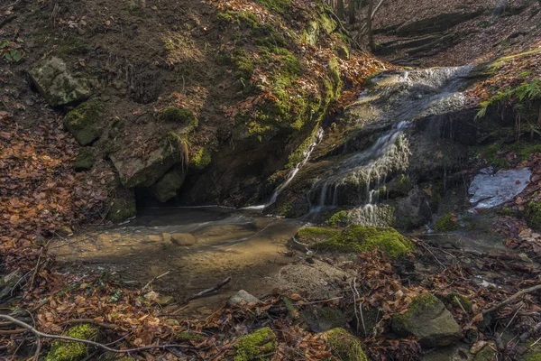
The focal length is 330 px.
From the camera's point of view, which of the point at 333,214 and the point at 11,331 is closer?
the point at 11,331

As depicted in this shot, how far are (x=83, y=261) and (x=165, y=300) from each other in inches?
73.4

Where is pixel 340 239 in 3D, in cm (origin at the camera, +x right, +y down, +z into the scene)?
(117, 99, 545)

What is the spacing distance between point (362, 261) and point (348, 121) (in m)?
6.15

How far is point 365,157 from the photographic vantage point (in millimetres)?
8305

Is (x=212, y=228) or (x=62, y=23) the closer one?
(x=212, y=228)

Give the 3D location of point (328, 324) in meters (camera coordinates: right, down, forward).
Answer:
(0.62, 1.54, 3.49)

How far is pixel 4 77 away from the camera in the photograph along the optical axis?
26.4 ft

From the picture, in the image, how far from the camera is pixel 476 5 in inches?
664

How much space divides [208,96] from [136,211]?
3.38m

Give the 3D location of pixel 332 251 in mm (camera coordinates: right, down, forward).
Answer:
(1003, 1150, 5297)

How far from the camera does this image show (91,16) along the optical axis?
8992 mm

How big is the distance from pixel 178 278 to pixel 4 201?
404 centimetres

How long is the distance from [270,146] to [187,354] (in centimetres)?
605

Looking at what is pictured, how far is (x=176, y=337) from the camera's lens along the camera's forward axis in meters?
3.18

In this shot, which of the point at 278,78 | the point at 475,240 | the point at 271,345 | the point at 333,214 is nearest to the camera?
the point at 271,345

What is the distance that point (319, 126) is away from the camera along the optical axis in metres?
10.3

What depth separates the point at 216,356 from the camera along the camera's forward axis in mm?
2938

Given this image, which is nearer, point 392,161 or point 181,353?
point 181,353

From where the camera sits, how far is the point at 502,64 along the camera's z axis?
31.5 feet

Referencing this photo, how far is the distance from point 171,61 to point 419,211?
7.07 m

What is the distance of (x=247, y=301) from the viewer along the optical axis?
367 cm

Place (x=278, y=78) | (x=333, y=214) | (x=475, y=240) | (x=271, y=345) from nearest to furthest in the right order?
(x=271, y=345)
(x=475, y=240)
(x=333, y=214)
(x=278, y=78)
